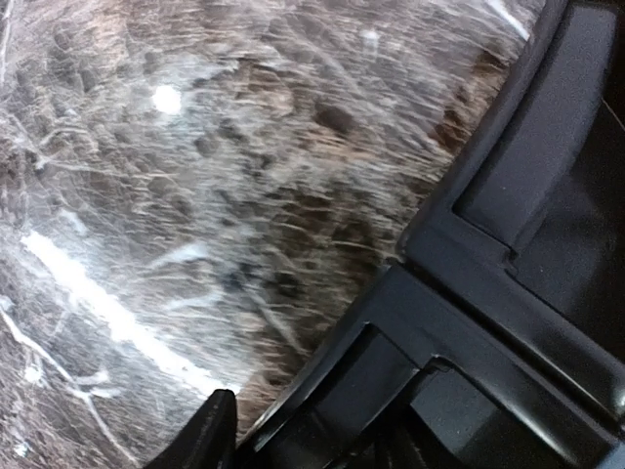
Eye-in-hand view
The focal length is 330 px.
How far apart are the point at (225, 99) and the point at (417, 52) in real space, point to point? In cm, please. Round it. ~7 cm.
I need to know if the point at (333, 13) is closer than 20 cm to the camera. Yes.
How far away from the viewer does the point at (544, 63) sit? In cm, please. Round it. ~6 cm.
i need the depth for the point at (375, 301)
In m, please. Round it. ~0.07 m.
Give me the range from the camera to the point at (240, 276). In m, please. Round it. ~0.11 m.
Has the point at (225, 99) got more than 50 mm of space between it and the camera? Yes.
